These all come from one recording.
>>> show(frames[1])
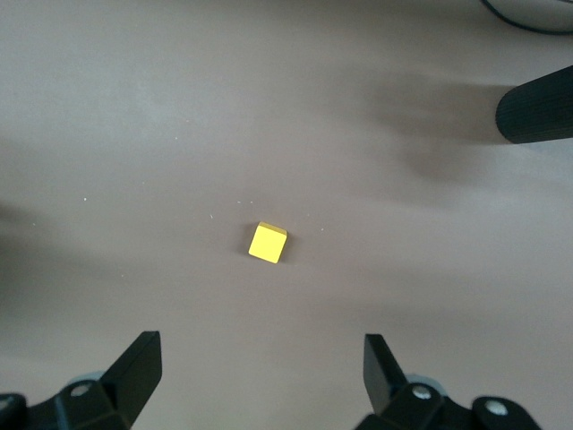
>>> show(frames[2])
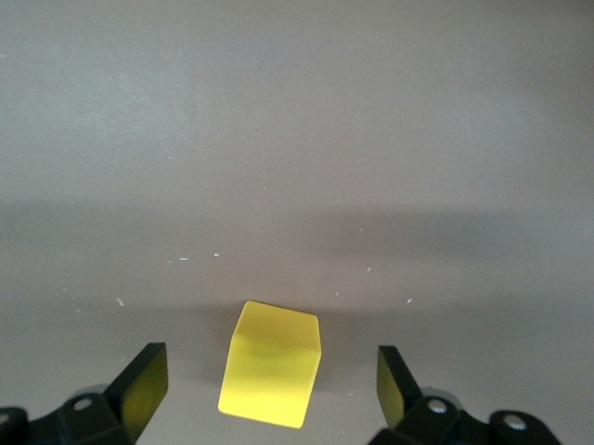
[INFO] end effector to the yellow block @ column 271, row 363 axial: 1 in
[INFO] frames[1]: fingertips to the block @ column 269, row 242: 16 in
